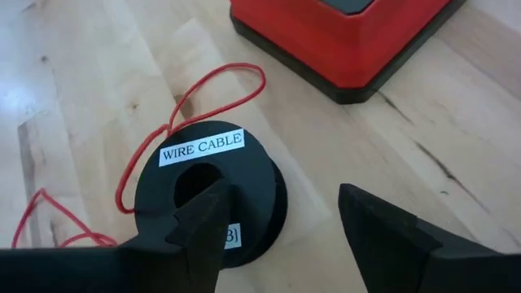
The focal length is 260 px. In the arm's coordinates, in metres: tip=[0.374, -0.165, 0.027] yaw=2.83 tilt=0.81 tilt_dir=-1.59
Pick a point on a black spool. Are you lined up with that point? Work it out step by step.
Black spool: at (172, 182)
Going straight down, the gripper lands at: (299, 205)
Gap right in the image ≈ -0.054 m
Gap up in the image ≈ 0.008 m
Image right, in the arm's axes = (cos(yaw), sin(yaw)) = (cos(2.83), sin(2.83)) = (-0.952, 0.307)
Image up, in the arm's axes = (-sin(yaw), cos(yaw)) = (-0.307, -0.952)
Move = gap right × image right + gap up × image up = -0.054 × (-0.952, 0.307) + 0.008 × (-0.307, -0.952) = (0.049, -0.024) m
Goal = tip + move = (0.374, -0.165) + (0.049, -0.024) = (0.423, -0.189) m
Length of the move = √(0.049² + (-0.024)²) = 0.055 m
Lined up (within 0.02 m)? 0.055 ≥ 0.02, so no
